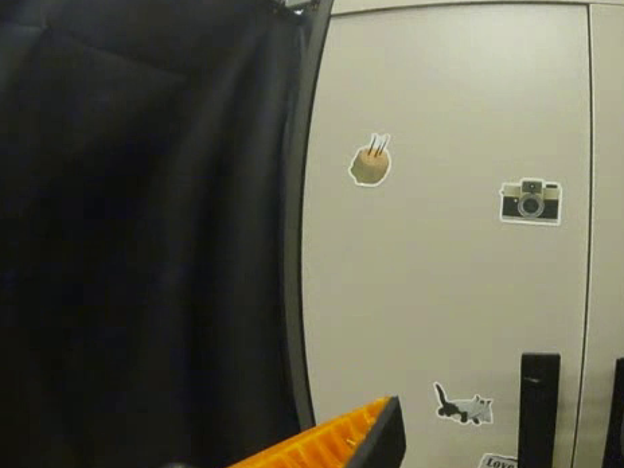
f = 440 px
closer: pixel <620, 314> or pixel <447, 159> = Pixel <620, 314>
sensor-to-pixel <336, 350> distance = 39.5 centimetres
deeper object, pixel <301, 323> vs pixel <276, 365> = Pixel <276, 365>
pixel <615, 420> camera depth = 25.6 centimetres
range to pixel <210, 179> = 81.5 centimetres
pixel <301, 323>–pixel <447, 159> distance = 22.3 centimetres
